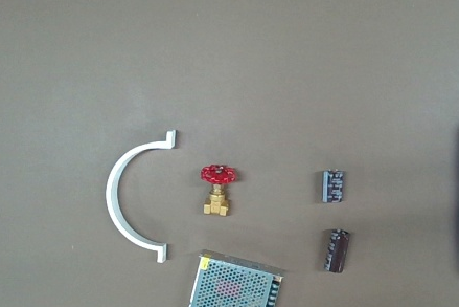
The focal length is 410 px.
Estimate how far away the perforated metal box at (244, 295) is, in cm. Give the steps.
Real span ≈ 12.4 cm
Endpoints: (195, 283), (274, 303)
Span in the image = √((274 - 195)² + (303 - 283)²) = 81 px
Distance from the camera = focal length × real span / span in the image = 410 × 12.4 / 81 = 62.8 cm
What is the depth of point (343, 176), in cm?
62.8
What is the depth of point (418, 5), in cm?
60.5
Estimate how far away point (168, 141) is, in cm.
60.0
